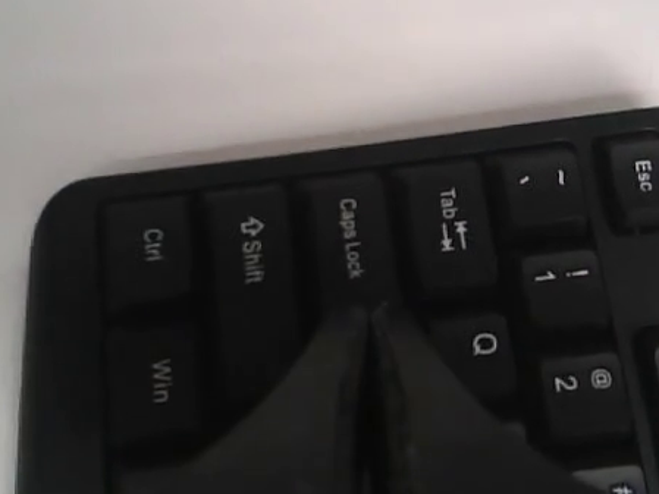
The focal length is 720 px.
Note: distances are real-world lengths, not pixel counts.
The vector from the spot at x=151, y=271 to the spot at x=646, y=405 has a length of 94 mm.
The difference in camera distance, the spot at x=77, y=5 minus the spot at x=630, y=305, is 30 mm.
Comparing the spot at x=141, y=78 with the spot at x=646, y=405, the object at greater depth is the spot at x=141, y=78.
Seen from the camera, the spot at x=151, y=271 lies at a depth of 139 mm.
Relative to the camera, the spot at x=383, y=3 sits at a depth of 164 mm.
